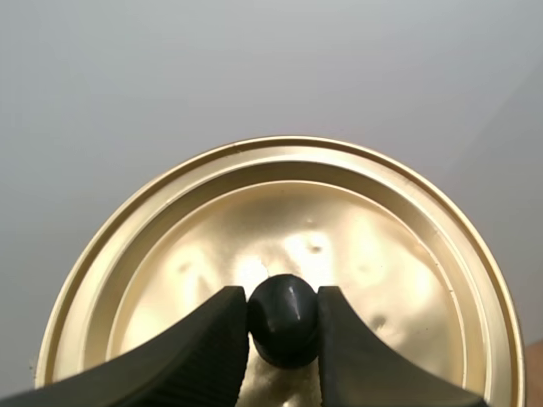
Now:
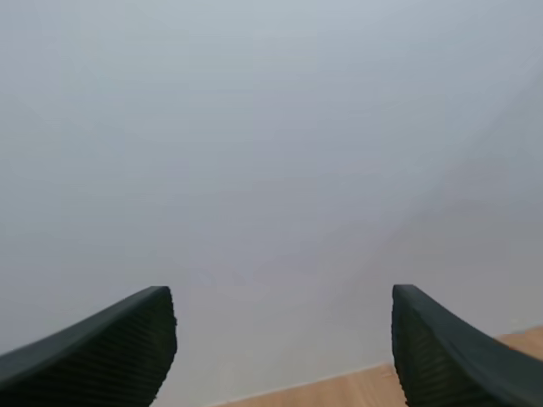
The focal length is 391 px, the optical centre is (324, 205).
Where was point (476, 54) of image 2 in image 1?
[398, 130]
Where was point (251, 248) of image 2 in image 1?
hidden
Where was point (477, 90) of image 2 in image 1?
[400, 162]
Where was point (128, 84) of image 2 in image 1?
[54, 183]
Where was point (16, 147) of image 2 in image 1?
out of view
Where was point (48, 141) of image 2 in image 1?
out of view
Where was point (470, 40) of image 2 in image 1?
[393, 118]
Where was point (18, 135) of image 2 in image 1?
out of view
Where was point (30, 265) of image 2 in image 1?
out of view
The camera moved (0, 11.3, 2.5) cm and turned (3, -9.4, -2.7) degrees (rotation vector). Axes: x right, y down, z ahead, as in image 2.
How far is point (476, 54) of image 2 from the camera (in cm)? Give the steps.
In image 1: (398, 130)
Lens distortion: small
With the camera's turn undone = (398, 130) rotated by (-3, 9.4, 2.7) degrees = (469, 153)
Disparity in y = 153 - 54 = 99 px
Pixels from centre = 153 - 205 = -52 px
Depth = (focal length × move down - pixels from centre × move ahead) / disparity = (391 × 11.3 - (-52) × 2.5) / 99 = (4418.3 - (-130)) / 99 = 4548.3 / 99 = 45.9 cm
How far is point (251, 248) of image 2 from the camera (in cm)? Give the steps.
In image 1: hidden, so can't triangulate
Depth ≈ 47.1 cm
